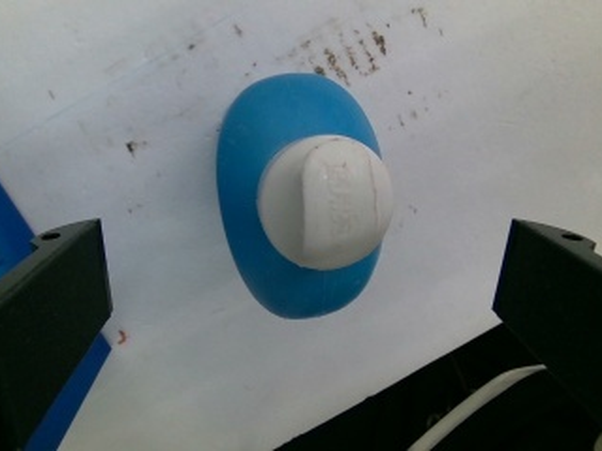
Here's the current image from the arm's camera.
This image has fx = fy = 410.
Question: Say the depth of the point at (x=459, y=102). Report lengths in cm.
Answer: 29.8

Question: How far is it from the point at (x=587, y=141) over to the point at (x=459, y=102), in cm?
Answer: 10.8

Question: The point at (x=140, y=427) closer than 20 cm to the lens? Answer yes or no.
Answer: No

